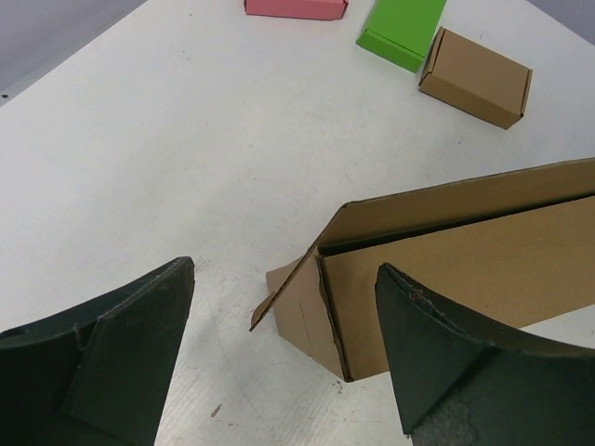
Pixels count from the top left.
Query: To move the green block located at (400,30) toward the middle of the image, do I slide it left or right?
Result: left
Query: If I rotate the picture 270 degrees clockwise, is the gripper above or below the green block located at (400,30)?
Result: below
